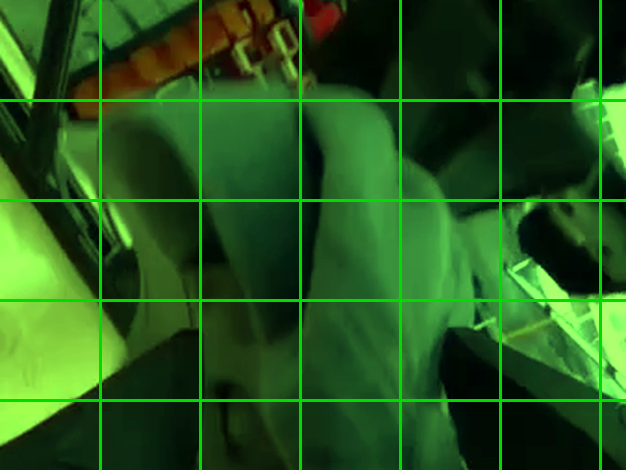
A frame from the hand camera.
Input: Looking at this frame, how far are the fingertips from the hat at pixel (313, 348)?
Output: 1.6cm.
